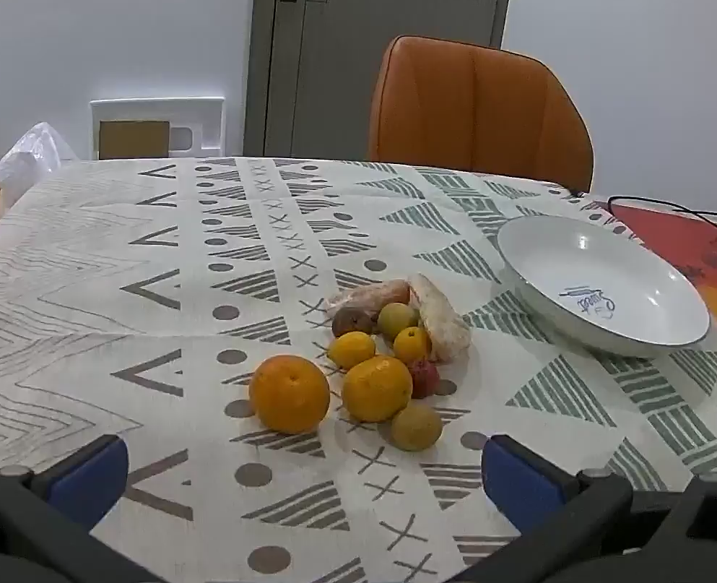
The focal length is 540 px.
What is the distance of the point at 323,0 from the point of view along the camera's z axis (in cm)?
156.3

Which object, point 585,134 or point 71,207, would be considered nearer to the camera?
point 71,207

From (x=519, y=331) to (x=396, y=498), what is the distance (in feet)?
0.617

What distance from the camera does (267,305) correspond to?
0.370 meters

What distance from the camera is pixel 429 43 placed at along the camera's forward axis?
88.1 centimetres

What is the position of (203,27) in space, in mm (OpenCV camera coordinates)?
(-476, -853, 1522)

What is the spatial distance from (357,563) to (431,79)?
2.696ft

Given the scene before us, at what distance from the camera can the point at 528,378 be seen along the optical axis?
1.110ft

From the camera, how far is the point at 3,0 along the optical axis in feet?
4.180

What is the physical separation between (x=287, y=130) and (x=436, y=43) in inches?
37.78

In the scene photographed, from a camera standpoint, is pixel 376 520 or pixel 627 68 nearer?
pixel 376 520

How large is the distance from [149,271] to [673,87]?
1205 mm

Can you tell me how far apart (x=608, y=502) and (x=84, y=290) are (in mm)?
358

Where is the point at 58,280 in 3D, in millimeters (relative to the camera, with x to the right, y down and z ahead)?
(-218, -10, 349)

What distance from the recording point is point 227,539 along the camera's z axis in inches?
8.38

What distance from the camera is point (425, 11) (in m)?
1.649

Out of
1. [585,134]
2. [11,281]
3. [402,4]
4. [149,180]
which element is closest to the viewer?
[11,281]

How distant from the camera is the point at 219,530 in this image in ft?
0.707

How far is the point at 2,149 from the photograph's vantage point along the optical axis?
1.523m

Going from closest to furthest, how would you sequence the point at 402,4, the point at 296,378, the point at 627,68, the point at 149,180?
the point at 296,378, the point at 149,180, the point at 627,68, the point at 402,4

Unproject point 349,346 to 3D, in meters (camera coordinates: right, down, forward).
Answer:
(-0.005, 0.033, 0.320)

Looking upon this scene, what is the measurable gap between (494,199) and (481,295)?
8.62 inches

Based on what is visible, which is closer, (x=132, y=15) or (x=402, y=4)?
(x=132, y=15)
